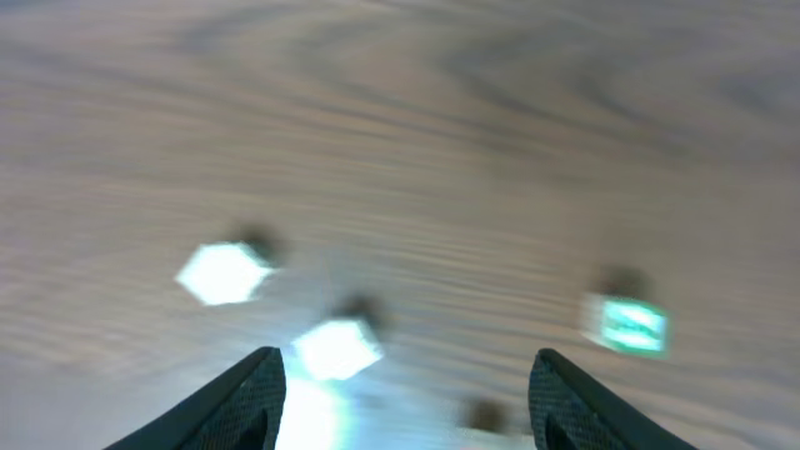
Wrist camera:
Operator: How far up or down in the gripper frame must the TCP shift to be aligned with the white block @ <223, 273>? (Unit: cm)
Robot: down by 7.5
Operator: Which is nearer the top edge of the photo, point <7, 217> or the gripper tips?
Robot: point <7, 217>
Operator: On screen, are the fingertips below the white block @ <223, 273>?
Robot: yes
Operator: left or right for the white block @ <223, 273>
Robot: left
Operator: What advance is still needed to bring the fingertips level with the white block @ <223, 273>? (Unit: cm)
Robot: 15.7
